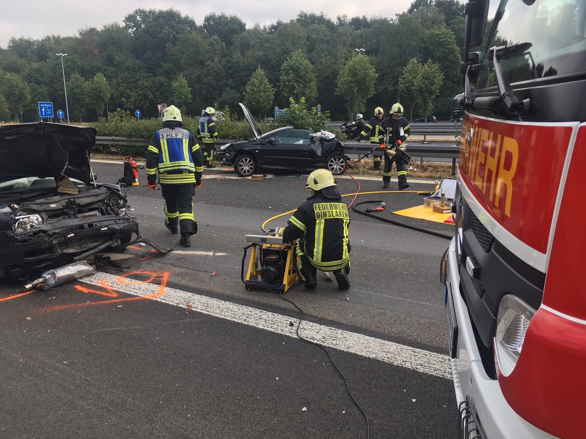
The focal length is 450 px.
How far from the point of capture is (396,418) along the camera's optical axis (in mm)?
2693

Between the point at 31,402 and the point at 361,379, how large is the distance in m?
2.18

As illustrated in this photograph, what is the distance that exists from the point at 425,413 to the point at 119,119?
66.8 ft

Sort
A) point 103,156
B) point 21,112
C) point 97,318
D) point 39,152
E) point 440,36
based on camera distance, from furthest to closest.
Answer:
point 21,112
point 440,36
point 103,156
point 39,152
point 97,318

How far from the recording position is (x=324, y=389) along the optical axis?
300cm

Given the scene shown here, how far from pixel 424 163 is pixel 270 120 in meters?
5.94

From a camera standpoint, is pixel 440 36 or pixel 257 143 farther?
pixel 440 36

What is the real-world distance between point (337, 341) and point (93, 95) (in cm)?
7454

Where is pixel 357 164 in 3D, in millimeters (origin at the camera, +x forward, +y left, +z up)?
(14117, -2011, 1721)

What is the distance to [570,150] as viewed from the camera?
1178 millimetres

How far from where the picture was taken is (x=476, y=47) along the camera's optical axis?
285cm

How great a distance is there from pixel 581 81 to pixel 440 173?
11649 mm

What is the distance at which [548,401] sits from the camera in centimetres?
117

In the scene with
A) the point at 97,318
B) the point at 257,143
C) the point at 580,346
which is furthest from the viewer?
the point at 257,143

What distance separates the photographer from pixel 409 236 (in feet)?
22.1

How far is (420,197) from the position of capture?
30.7 feet

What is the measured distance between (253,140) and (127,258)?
25.7 ft

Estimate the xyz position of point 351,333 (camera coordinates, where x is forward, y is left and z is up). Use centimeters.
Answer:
(375, -49, -95)

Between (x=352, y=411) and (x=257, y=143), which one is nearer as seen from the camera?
(x=352, y=411)

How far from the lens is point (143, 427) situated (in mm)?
2676

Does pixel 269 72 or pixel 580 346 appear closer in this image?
pixel 580 346

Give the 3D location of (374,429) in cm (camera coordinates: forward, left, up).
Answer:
(262, -47, -122)

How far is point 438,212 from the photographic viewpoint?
7961 mm
